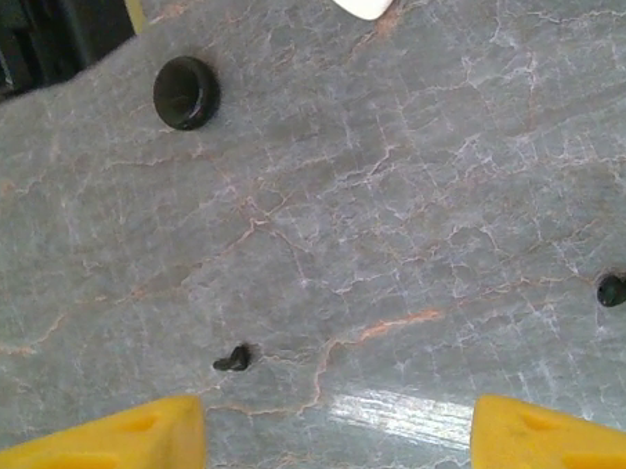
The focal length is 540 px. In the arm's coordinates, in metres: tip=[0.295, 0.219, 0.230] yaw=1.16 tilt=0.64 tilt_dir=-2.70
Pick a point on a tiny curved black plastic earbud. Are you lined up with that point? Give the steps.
Tiny curved black plastic earbud: pixel (614, 291)
Where the gripper would land if lowered vertically: (537, 267)
Offset right in the image ~ 0.037 m
Offset up in the image ~ -0.009 m
Image right, in the arm's axes = (cos(yaw), sin(yaw)) = (cos(1.16), sin(1.16)) = (0.399, 0.917)
Image up, in the arm's axes = (-sin(yaw), cos(yaw)) = (-0.917, 0.399)
Move = offset right * image right + offset up * image up = 0.037 * (0.399, 0.917) + (-0.009) * (-0.917, 0.399) = (0.023, 0.030) m
New position = tip + move = (0.295, 0.219) + (0.023, 0.030) = (0.318, 0.249) m
Length of the move = sqrt(0.023**2 + 0.030**2) = 0.038 m
Lined up (within 0.02 m)? 0.038 >= 0.02, so no
